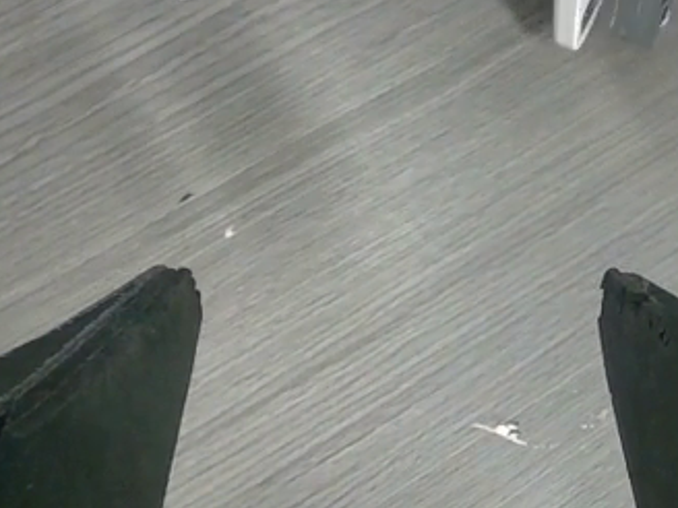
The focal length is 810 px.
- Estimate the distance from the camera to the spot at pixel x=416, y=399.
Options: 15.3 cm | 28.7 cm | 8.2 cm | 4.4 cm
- 28.7 cm
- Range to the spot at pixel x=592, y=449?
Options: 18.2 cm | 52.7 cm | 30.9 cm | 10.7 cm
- 30.9 cm
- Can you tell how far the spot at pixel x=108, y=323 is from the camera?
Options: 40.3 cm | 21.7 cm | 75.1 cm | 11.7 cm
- 11.7 cm
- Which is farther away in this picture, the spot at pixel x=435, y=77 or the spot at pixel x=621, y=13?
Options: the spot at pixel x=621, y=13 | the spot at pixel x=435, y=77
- the spot at pixel x=435, y=77
